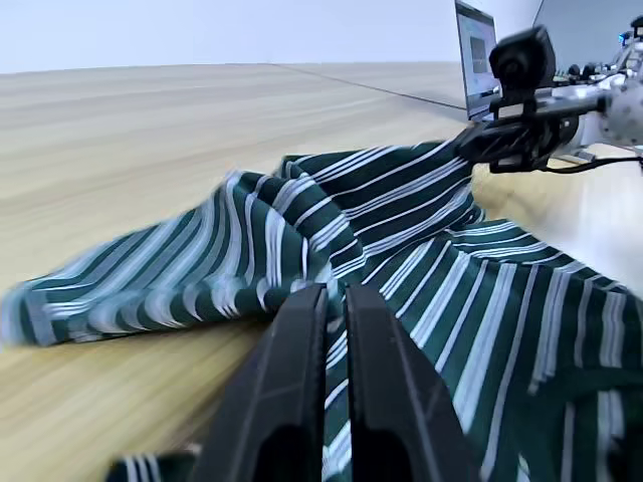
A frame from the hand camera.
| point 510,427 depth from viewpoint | 0.148 m |
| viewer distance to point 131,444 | 0.139 m |
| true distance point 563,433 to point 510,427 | 0.038 m |
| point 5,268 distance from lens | 0.207 m |
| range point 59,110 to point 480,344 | 0.612 m |
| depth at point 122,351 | 0.172 m |
